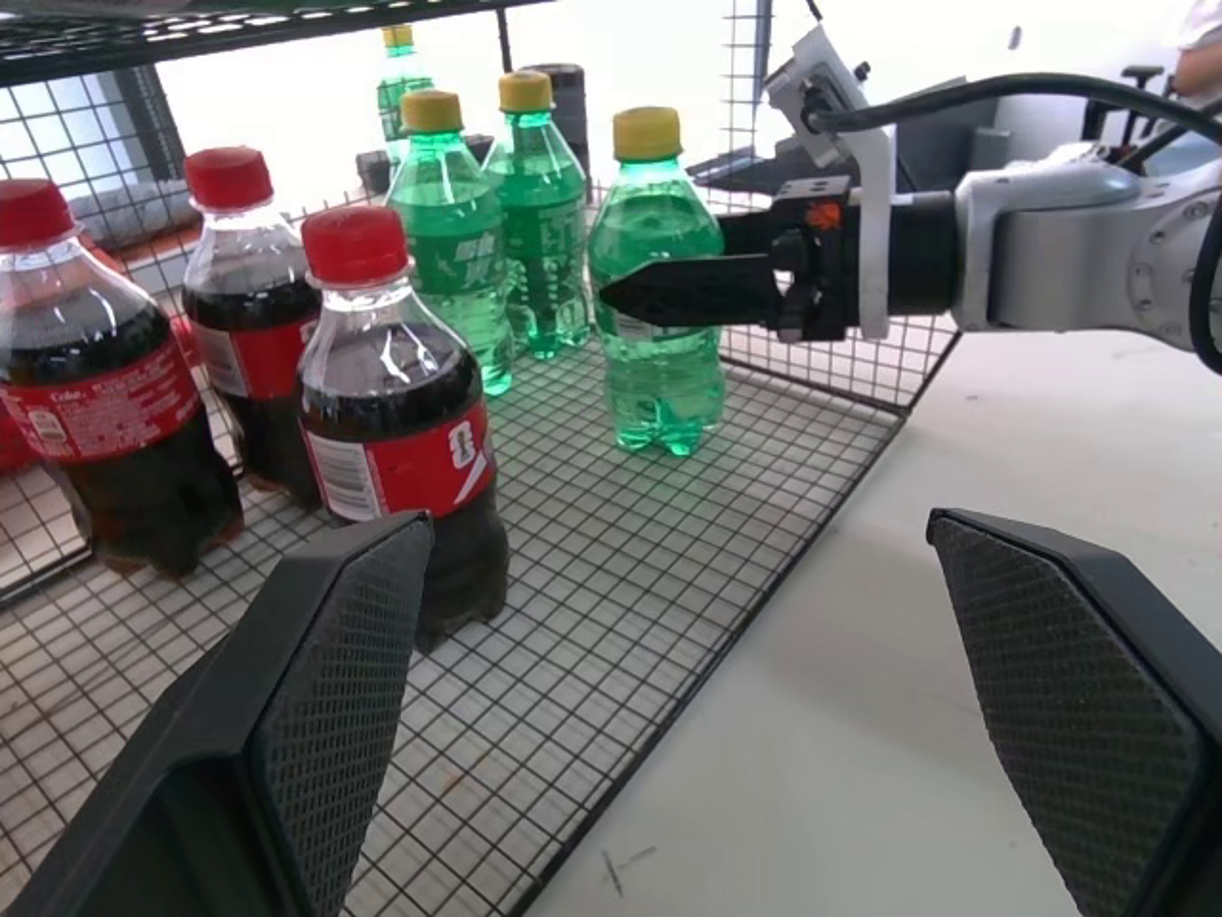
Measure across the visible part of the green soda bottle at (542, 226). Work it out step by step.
Physical size ≈ 15.4 cm
Edge pixels: (517, 74), (563, 347)
Size in pixels = √((563 − 517)² + (347 − 74)²) = 277 px
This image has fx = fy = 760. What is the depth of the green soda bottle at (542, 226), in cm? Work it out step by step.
Distance = focal length × physical size / size in pixels = 760 × 15.4 / 277 = 42.3 cm
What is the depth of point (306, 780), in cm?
6.6
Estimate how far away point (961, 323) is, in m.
0.293
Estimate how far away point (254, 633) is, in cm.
6.8
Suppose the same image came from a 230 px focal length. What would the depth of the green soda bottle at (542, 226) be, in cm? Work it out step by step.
Distance = focal length × physical size / size in pixels = 230 × 15.4 / 277 = 12.8 cm
